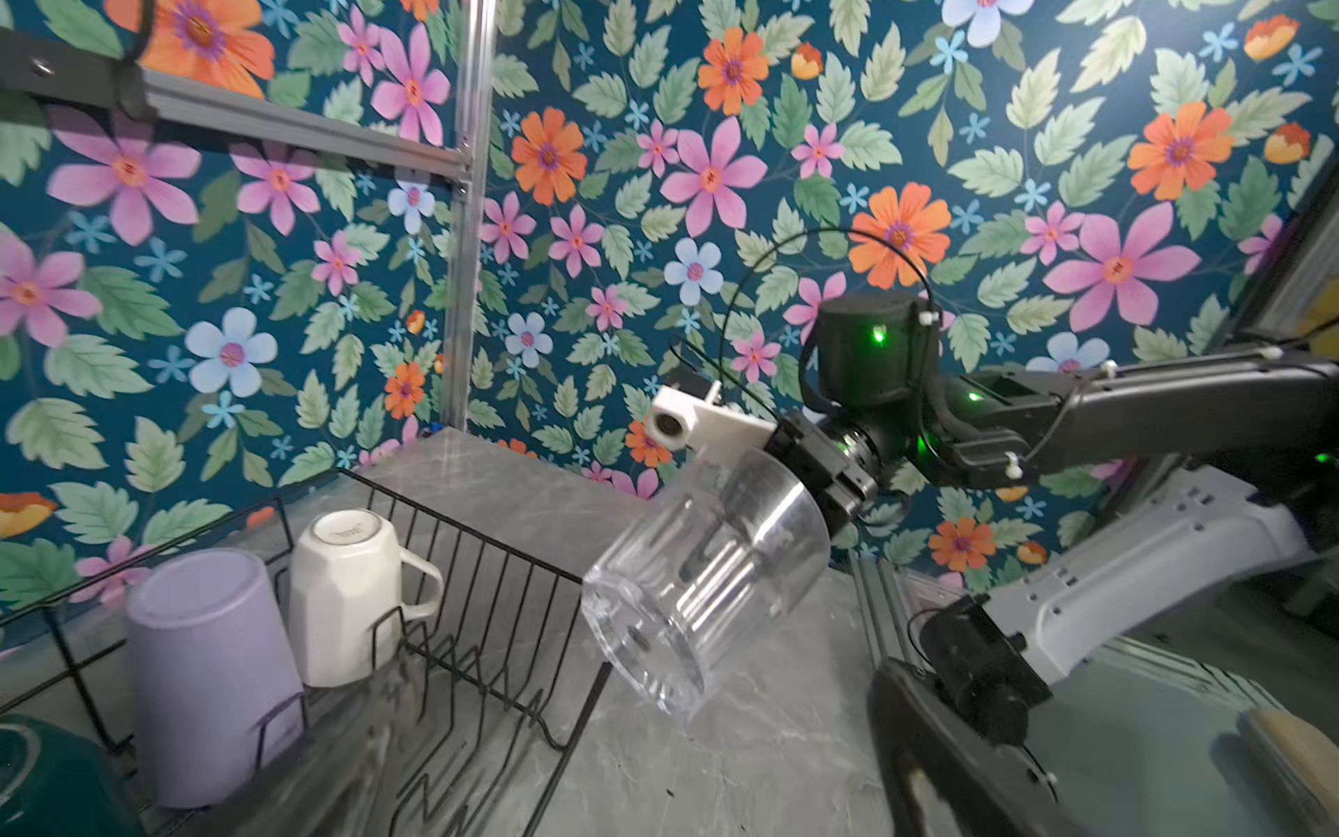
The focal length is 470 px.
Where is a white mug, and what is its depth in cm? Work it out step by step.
Pixel: (351, 556)
Edge pixels: (294, 550), (394, 649)
Apparent span = √((394 - 294)² + (649 - 550)²) = 141 px
Actual span ≈ 11.2 cm
Distance from the camera = focal length · actual span / apparent span = 470 · 11.2 / 141 = 37.3 cm
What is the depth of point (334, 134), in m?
0.49
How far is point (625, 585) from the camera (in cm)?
18.2
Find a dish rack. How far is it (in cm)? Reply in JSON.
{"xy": [485, 655], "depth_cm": 45.5}
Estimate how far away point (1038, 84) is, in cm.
53.2
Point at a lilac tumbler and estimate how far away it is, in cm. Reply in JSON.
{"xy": [211, 658], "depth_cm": 26.4}
